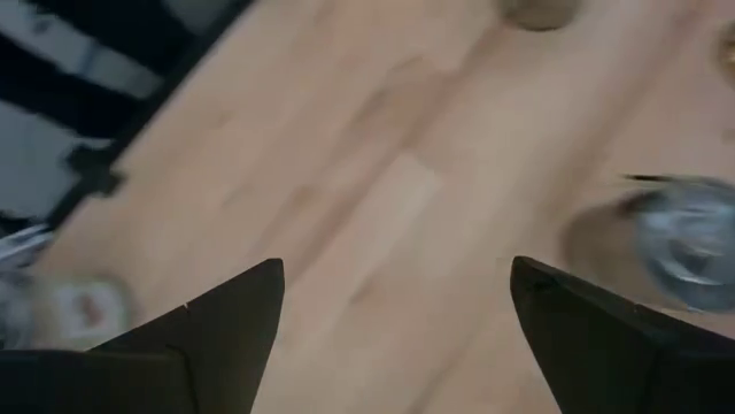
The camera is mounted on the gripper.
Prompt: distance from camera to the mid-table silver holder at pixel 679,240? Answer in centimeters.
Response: 20.6 cm

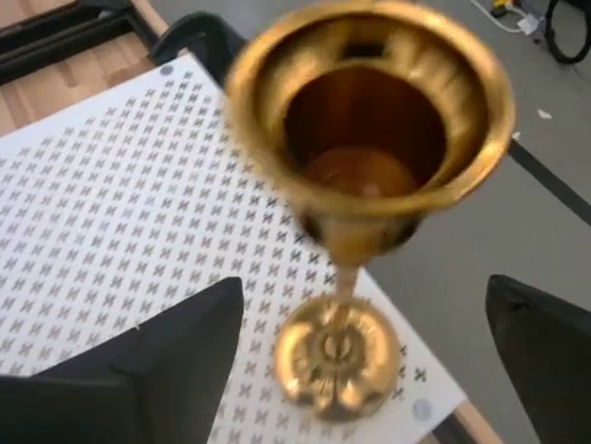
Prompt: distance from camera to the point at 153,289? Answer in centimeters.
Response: 24.5 cm

